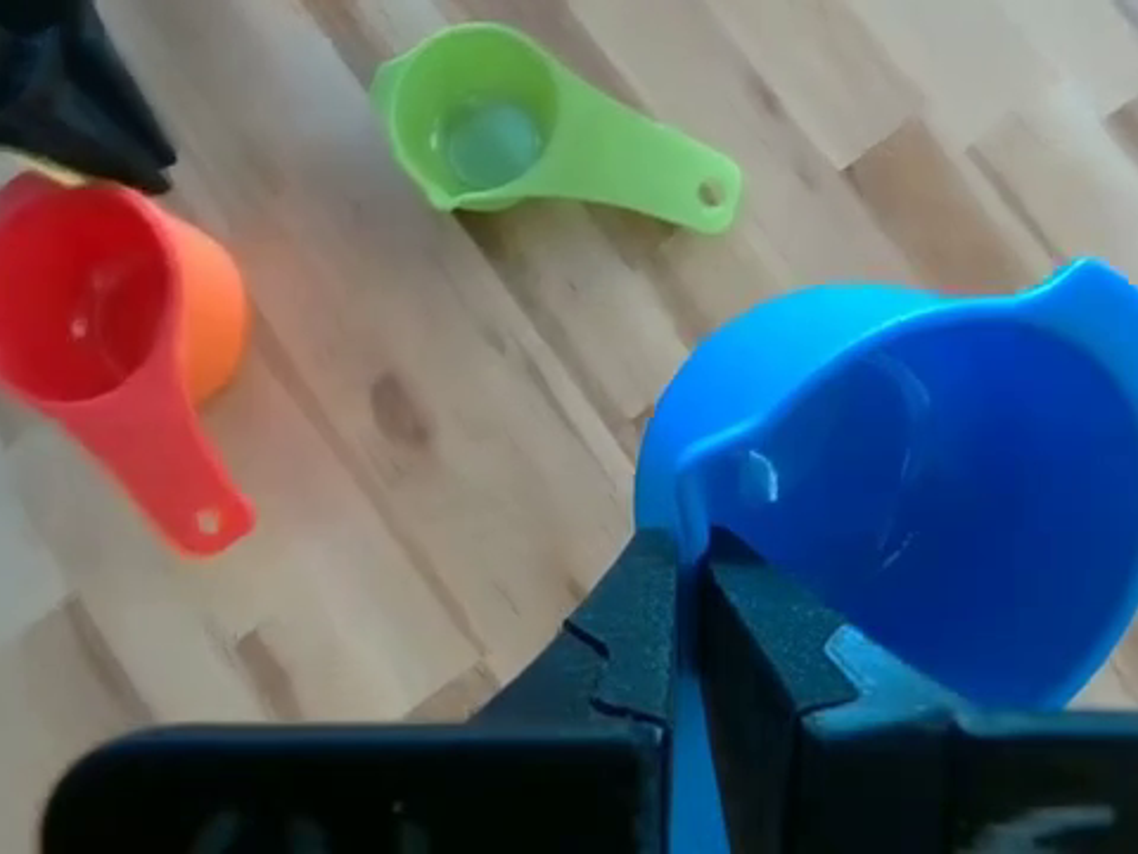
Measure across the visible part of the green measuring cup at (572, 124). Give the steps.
Actual size ≈ 11.3 cm
Edges: (376, 108), (681, 134)
Apparent size = sqrt((681 - 376)^2 + (134 - 108)^2) = 306 px
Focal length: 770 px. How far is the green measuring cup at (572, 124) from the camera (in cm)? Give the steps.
Depth = focal length * actual size / apparent size = 770 * 11.3 / 306 = 28.4 cm
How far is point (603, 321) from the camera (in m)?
0.31
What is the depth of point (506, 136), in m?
0.31
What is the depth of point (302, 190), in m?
0.32
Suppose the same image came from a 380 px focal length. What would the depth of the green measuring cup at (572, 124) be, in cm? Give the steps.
Depth = focal length * actual size / apparent size = 380 * 11.3 / 306 = 14.0 cm
